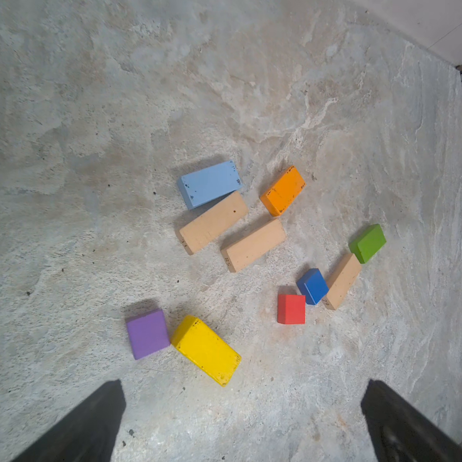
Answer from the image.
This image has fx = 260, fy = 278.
Which way, rightward or leftward in the camera's view, must the purple cube at (147, 328) be slid to knock into the blue wooden cube at (312, 284)?
Options: leftward | rightward
rightward
In a horizontally flipped copy of this photo, which side of the purple cube at (147, 328) would the red wooden cube at (291, 303) be on: right or left?
Options: right | left
left
An arm moving in from the image's left side grabs the first object it reaches horizontally. Which is it, the yellow rectangular wooden brick at (196, 340) or the red wooden cube at (291, 303)?
Options: the red wooden cube | the yellow rectangular wooden brick
the yellow rectangular wooden brick
If every pixel's x is replaced by image width minus x, does the blue wooden cube at (312, 284) then sit to the left or right of the yellow rectangular wooden brick at (196, 340)?
Options: right | left
left
